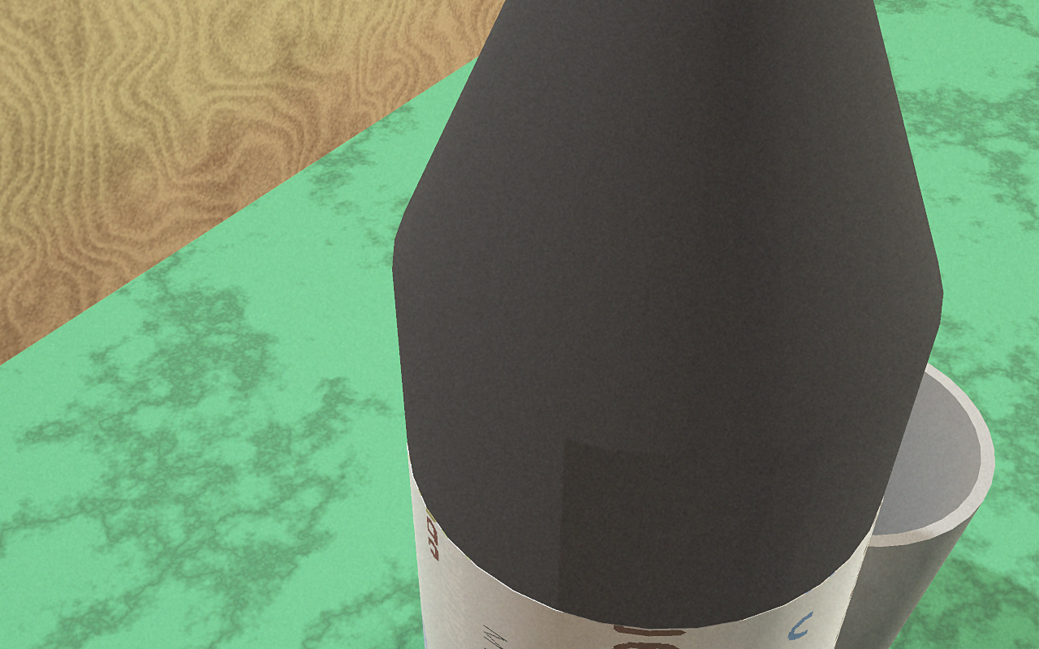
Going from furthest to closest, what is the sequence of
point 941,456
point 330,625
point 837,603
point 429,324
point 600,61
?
point 330,625 > point 941,456 > point 837,603 > point 429,324 > point 600,61

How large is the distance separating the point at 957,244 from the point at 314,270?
24.9 centimetres

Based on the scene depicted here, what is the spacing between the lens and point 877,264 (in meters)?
0.141

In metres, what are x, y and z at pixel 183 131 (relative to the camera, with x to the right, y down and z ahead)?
(-0.136, -0.078, 0.485)

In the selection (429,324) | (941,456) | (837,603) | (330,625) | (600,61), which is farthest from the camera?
(330,625)

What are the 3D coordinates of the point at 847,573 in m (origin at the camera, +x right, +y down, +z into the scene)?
(0.049, 0.037, 0.177)

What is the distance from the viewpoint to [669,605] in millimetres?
161

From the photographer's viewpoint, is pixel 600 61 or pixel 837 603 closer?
pixel 600 61

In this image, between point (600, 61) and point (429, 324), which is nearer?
point (600, 61)

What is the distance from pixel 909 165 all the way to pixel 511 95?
0.166 ft

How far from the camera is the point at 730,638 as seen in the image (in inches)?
6.62

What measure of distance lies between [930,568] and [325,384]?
215mm

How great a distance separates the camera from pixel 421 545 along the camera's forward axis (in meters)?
0.193

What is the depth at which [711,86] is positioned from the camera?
12.6 cm

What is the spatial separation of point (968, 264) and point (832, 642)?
0.298 meters

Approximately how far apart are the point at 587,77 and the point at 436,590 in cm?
9.5

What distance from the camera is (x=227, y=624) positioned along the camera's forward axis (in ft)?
1.111

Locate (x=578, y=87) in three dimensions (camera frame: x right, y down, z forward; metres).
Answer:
(0.006, -0.026, 0.131)

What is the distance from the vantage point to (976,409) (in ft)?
0.915

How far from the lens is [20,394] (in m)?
0.405

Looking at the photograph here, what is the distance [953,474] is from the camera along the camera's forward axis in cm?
28.3

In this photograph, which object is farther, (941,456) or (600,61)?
(941,456)

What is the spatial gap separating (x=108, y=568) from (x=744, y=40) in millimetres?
288
